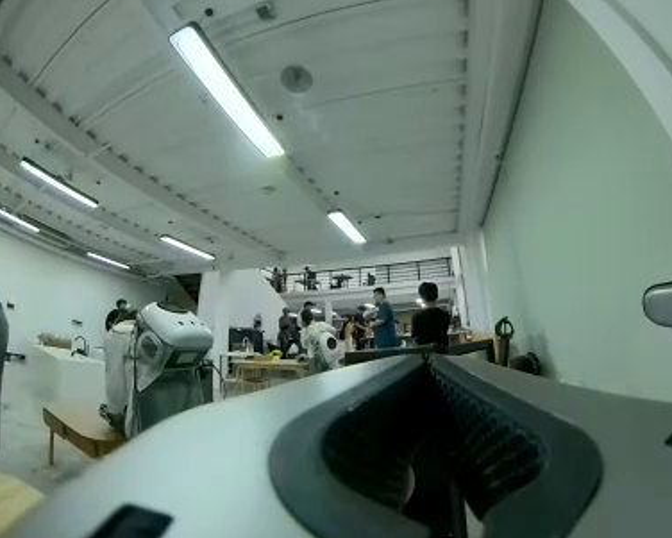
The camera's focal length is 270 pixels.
> What is the distance between the camera and the surface at [399, 136]?
(A) 253 cm (B) 528 cm
(A)
> Which is nearer to us in this shot, the surface at [206, 292] or the surface at [431, 301]?
(A) the surface at [206, 292] (B) the surface at [431, 301]
(B)
> Distance of the surface at [624, 24] from the lens?
(A) 23 cm (B) 42 cm
(A)
> Based on this photo, what's the distance between the surface at [554, 70] and the surface at [378, 9]?
(A) 28 cm (B) 122 cm (C) 255 cm (D) 58 cm
(B)
> distance the surface at [399, 136] and the surface at [624, 24]
(A) 131 cm (B) 244 cm
(B)
> Give me the depth of the surface at [378, 9].
(A) 79 cm (B) 129 cm (C) 211 cm
(B)
> Roughly how far is the surface at [431, 301] from the surface at [206, 292] in the actual scene?
(A) 397 cm (B) 558 cm
(B)
